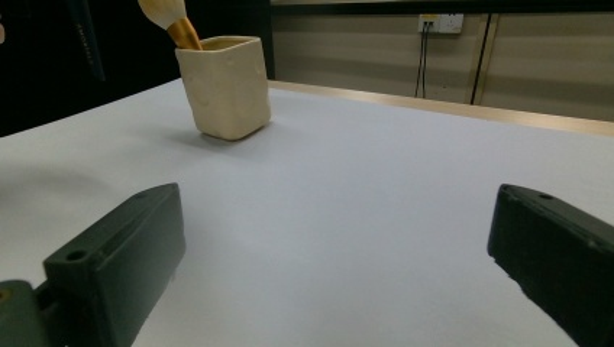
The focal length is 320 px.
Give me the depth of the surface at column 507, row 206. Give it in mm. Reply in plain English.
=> I'd say 80 mm.
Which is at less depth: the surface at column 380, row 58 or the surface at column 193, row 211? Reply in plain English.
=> The surface at column 193, row 211, it seems.
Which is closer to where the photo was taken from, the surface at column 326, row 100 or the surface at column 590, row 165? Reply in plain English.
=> I'd say the surface at column 590, row 165.
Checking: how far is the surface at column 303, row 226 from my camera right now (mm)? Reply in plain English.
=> 247 mm or so.
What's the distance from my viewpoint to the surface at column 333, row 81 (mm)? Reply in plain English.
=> 1650 mm from the camera.
